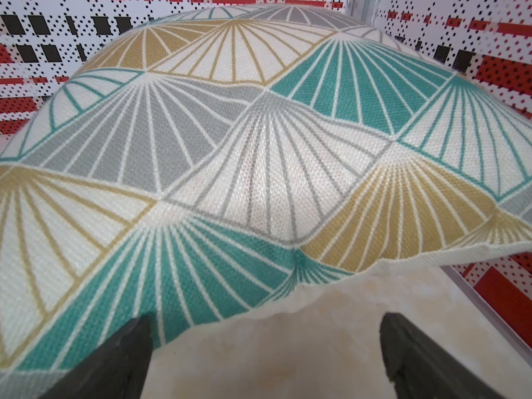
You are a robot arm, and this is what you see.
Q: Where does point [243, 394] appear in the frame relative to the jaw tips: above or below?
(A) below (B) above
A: A
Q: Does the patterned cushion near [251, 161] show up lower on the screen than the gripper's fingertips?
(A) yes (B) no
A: B
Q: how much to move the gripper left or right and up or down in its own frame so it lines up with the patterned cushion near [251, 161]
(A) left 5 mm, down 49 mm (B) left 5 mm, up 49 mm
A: B
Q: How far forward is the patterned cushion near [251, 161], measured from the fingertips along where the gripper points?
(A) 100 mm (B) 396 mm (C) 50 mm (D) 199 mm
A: C
